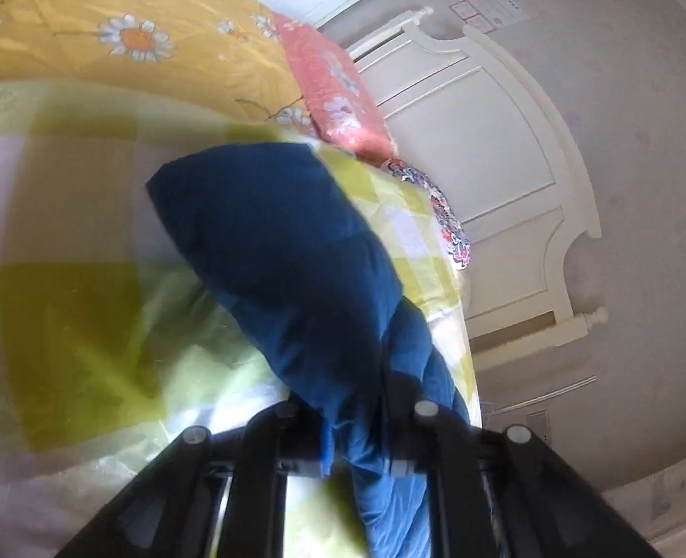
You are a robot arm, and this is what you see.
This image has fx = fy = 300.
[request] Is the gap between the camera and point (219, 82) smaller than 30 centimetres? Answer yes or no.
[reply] no
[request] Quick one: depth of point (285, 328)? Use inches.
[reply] Around 3.8 inches.
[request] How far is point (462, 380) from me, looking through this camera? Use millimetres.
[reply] Looks like 279 millimetres.
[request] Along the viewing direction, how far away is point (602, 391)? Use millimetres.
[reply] Roughly 764 millimetres from the viewpoint.
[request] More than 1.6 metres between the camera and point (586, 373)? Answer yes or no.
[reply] no
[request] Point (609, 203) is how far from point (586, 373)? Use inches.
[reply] Estimated: 24.6 inches.
